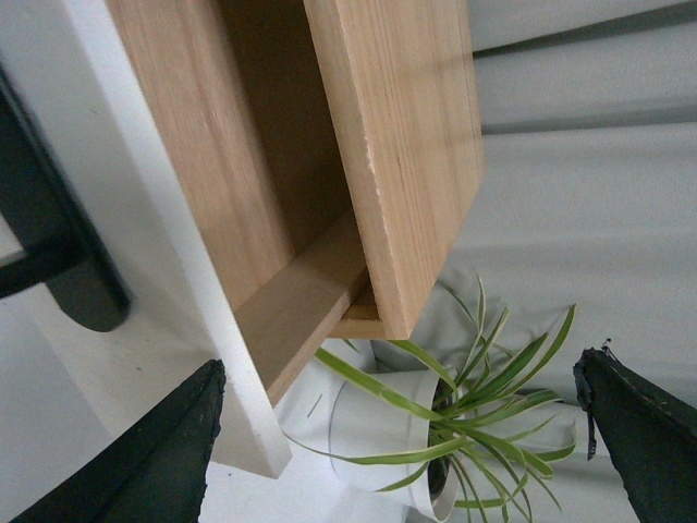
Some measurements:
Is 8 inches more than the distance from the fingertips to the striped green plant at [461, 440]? no
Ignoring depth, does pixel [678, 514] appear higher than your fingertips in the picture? no
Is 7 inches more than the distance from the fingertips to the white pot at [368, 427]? no
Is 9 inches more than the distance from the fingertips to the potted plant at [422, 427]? no
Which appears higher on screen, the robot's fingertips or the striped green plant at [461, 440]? the robot's fingertips
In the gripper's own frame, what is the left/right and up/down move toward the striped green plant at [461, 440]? right: 4.2 inches and down: 12.0 inches
